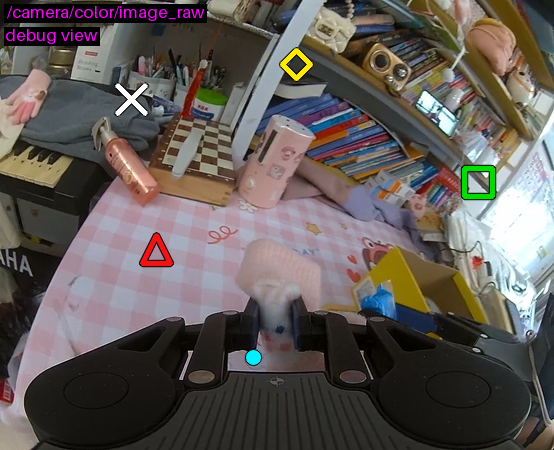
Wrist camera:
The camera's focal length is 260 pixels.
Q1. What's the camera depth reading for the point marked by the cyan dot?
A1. It's about 26 cm away.

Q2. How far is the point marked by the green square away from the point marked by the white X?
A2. About 114 cm apart.

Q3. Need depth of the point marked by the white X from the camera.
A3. I'd estimate 39 cm.

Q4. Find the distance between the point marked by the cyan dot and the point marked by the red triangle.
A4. Just about 17 cm.

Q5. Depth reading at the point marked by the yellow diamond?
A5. Somewhere near 63 cm.

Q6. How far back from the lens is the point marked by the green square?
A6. About 78 cm.

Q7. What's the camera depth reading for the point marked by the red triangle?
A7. The point marked by the red triangle sits about 30 cm away.

